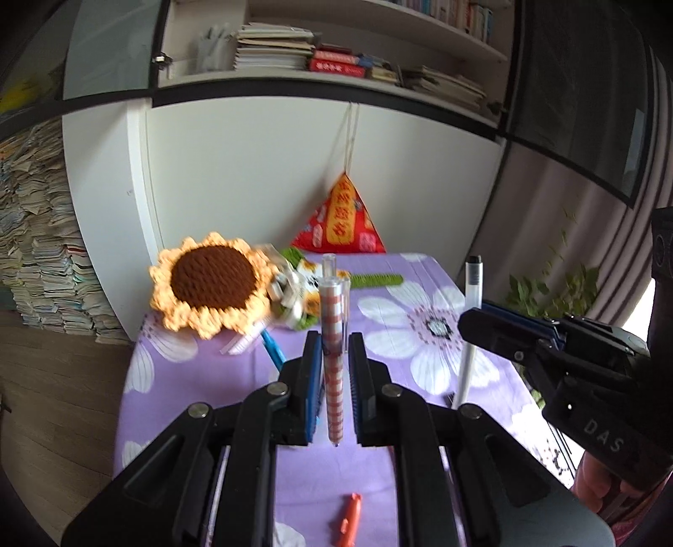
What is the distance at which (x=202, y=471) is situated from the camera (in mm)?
45

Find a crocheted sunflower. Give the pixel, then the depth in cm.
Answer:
(210, 286), 31.7 cm

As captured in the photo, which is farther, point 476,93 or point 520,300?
point 476,93

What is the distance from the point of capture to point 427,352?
1.195 ft

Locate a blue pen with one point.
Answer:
(274,351)

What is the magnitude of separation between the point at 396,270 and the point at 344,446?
0.36 meters

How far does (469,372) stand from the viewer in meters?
0.13

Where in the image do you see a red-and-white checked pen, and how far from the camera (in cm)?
[334, 336], 11.7 cm

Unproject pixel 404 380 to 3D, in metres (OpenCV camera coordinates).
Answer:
(0.090, 0.143, 0.322)

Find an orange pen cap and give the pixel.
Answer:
[351,520]

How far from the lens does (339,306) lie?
115 mm

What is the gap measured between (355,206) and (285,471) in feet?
1.72

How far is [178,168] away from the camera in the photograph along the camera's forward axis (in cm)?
50.8

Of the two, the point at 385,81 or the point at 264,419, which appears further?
the point at 385,81

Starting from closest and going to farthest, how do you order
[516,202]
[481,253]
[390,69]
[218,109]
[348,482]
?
[348,482] → [218,109] → [390,69] → [516,202] → [481,253]

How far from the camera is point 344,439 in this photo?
0.25 m

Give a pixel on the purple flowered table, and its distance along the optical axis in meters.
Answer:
[420, 336], 0.389 meters

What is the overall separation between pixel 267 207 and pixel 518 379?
0.68m

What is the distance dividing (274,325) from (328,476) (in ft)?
0.71

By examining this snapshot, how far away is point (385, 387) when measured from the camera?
0.08m

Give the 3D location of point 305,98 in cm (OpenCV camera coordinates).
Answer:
(-7.7, -40.8, 49.4)

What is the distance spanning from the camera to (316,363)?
9.7 cm

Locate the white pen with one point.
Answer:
(472, 303)
